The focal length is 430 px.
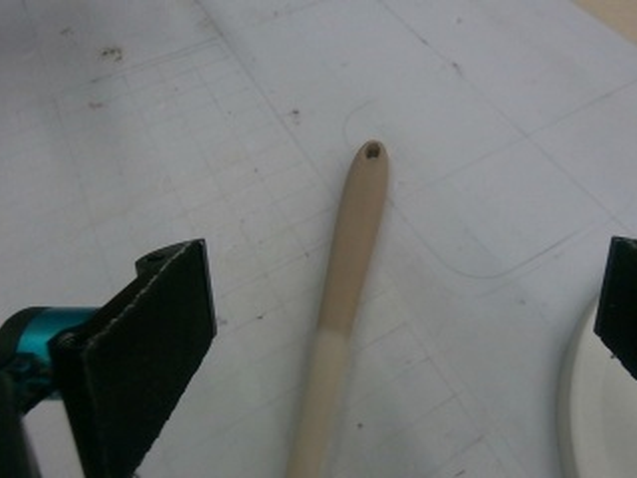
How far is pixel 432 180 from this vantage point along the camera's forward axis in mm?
247

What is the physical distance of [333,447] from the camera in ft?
0.589

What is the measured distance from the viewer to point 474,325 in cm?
19.9

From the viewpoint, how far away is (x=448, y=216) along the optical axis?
0.232 m

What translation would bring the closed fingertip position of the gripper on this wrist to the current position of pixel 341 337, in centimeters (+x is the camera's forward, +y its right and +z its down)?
(8.2, -0.9, 3.7)

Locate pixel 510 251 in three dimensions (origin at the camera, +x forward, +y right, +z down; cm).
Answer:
(21.7, 10.0, 0.7)

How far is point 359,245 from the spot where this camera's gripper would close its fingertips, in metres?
0.101

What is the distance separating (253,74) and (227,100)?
3.0 centimetres

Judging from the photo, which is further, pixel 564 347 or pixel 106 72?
pixel 106 72

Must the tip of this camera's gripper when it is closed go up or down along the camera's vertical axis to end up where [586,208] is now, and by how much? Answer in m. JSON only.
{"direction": "up", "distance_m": 0.023}

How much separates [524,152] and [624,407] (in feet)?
0.489

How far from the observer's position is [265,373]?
199mm

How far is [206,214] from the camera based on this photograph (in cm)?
25.1

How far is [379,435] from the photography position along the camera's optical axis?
180mm

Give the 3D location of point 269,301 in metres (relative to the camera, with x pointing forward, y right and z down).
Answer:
(0.218, -0.023, 0.031)

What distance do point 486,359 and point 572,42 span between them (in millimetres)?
253

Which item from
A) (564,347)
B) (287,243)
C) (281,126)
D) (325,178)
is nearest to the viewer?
(564,347)

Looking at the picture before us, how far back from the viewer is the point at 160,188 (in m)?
0.264

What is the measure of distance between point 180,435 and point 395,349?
10.0 cm

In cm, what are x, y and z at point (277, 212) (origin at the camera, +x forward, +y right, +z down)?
(24.6, -2.2, -1.5)

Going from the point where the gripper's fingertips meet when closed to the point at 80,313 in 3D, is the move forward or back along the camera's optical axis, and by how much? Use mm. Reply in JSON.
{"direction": "back", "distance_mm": 35}

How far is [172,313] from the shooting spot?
0.268 feet

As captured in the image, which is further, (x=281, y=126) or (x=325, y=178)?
(x=281, y=126)

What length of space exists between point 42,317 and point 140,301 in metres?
0.019

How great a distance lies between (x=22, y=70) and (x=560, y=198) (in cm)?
37.6

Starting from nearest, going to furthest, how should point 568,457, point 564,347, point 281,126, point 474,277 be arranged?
1. point 568,457
2. point 564,347
3. point 474,277
4. point 281,126

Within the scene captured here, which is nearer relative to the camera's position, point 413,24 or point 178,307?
point 178,307
